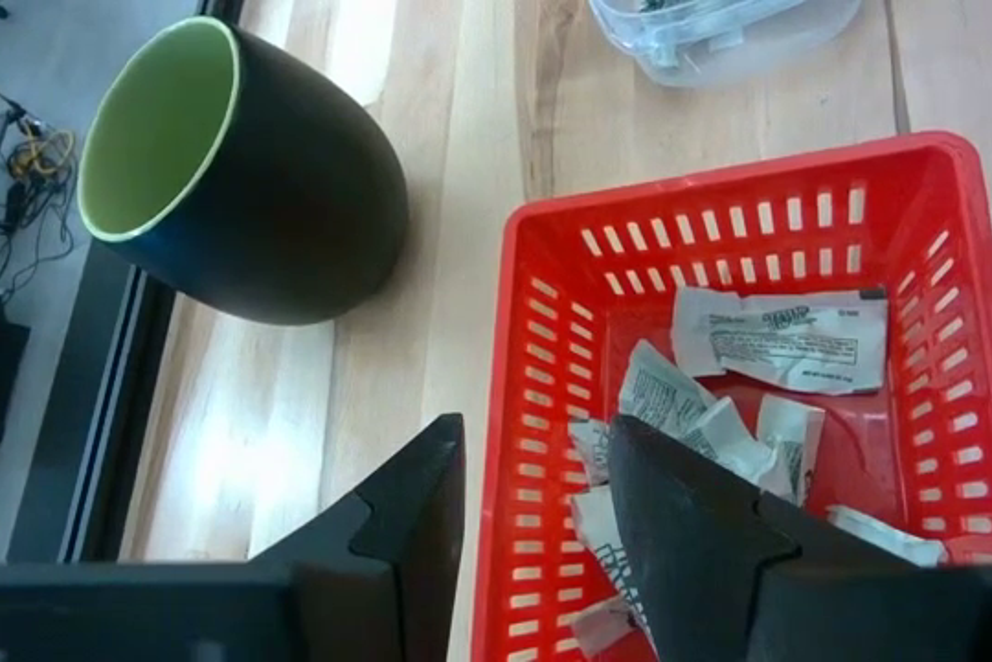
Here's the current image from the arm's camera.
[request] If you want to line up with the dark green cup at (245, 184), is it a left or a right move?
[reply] Confirmed: left.
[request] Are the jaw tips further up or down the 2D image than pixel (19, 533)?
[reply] In the 2D image, the jaw tips appear further up.
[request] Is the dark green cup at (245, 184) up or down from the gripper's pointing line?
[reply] The gripper should go up.
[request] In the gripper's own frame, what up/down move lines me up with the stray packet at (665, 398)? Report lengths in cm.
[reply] Move 2.4cm down.
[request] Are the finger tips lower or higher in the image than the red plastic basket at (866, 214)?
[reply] The finger tips are lower in the image.
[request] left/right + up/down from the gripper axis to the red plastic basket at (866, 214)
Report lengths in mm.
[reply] Go 87mm to the right and 33mm up.
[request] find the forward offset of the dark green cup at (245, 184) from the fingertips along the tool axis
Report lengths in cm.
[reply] About 9.7cm, forward only.
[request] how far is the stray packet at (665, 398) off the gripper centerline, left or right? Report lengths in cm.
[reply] About 4.5cm to the right, I think.
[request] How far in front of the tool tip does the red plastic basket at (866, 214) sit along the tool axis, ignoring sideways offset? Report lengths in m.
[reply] 0.056m in the pointing direction.
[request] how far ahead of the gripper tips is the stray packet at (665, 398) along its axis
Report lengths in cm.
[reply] Estimated 6.7cm.
